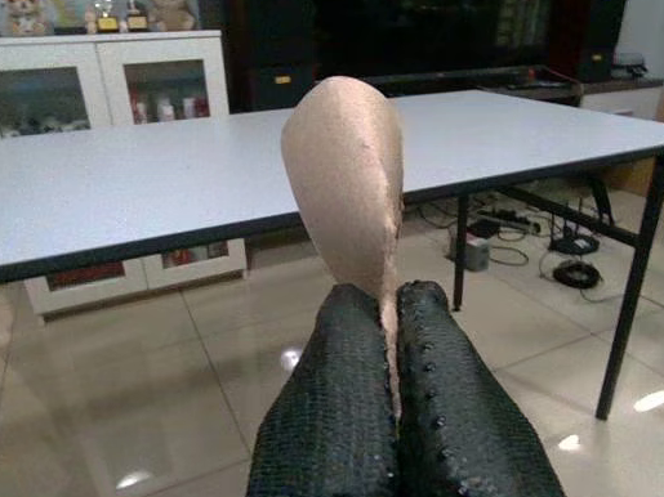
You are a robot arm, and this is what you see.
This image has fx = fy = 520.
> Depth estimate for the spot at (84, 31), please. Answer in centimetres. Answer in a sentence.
From the lens, the spot at (84, 31) is about 157.6 centimeters away.
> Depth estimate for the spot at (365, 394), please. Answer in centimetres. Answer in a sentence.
From the lens, the spot at (365, 394) is about 6.5 centimeters away.
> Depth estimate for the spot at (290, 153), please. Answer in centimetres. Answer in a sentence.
From the lens, the spot at (290, 153) is about 12.6 centimeters away.
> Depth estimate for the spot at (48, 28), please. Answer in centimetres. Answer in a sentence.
From the lens, the spot at (48, 28) is about 152.9 centimeters away.
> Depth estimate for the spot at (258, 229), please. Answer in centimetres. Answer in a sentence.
From the lens, the spot at (258, 229) is about 59.8 centimeters away.
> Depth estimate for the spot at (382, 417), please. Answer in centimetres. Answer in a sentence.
From the lens, the spot at (382, 417) is about 6.3 centimeters away.
